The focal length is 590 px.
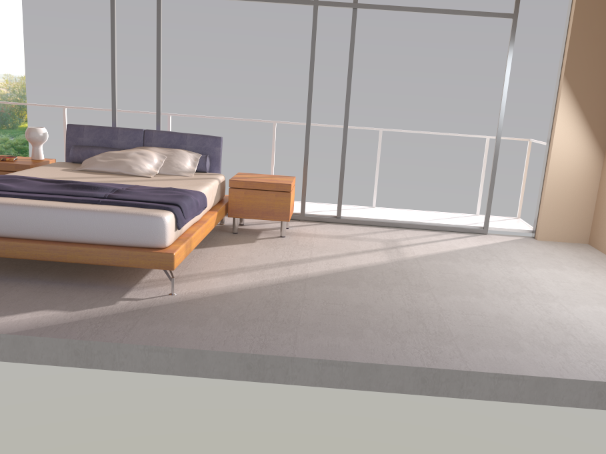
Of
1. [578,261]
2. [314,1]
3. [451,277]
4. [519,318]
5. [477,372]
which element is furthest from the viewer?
[314,1]

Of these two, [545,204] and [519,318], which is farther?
[545,204]

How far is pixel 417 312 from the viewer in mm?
4180

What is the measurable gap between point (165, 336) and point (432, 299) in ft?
6.70

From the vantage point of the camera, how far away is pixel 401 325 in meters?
3.92

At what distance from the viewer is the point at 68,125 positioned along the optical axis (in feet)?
21.1

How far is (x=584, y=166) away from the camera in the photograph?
21.3 ft

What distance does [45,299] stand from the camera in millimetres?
4004

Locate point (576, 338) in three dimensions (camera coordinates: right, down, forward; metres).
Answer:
(1.82, 0.74, 3.88)

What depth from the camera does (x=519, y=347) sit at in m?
3.68

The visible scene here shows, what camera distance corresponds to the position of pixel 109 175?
566 centimetres

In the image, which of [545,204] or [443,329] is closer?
[443,329]

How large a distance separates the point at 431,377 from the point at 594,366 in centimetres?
101

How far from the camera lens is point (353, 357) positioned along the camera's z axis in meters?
3.39

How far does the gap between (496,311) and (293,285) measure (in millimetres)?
1536

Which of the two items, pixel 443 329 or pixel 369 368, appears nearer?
pixel 369 368

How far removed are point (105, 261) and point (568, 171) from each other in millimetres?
4986

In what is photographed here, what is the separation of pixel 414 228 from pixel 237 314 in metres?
3.44

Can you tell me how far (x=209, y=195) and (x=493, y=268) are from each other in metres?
2.71

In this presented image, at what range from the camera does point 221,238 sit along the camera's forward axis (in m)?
5.89

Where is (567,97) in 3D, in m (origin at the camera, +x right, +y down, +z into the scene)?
(2.85, -1.40, 6.34)

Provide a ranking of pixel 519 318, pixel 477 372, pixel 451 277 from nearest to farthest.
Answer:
pixel 477 372, pixel 519 318, pixel 451 277

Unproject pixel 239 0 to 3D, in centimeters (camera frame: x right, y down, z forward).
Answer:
(-68, -244, 644)
